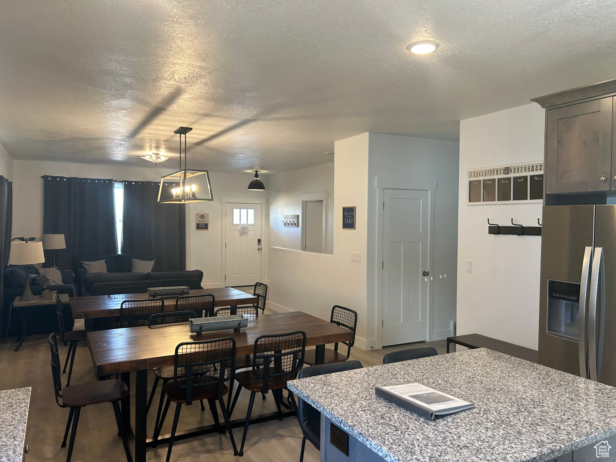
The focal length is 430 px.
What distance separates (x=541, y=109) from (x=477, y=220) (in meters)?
1.16

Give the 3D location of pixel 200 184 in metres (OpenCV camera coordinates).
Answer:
(-1.38, -0.59, 5.53)

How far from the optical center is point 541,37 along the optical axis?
240cm

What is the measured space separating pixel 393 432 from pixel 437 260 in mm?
4544

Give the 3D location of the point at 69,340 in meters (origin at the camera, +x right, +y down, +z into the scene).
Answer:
(-2.22, 1.02, 4.02)

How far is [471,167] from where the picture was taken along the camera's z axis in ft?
14.3

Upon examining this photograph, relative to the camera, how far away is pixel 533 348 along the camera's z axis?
3732 millimetres

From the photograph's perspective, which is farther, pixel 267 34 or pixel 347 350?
pixel 347 350

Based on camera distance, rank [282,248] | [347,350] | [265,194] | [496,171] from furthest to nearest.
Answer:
[265,194] > [282,248] > [347,350] > [496,171]

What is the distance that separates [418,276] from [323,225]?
295 centimetres

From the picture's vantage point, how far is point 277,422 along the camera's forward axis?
3.36 metres

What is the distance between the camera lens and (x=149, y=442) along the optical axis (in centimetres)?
292

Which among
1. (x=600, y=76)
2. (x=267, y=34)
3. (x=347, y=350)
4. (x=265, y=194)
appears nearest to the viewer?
(x=267, y=34)

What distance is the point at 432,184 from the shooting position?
558 centimetres

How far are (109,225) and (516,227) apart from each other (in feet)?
24.4

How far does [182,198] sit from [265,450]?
111 inches

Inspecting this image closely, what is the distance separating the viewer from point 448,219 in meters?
5.72

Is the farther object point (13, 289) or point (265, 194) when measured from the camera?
point (265, 194)

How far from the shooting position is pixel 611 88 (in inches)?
97.4

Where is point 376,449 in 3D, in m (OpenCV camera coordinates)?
(0.20, 0.65, 1.28)

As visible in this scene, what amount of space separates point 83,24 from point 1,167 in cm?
468

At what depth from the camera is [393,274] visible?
5352mm

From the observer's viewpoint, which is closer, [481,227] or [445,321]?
[481,227]
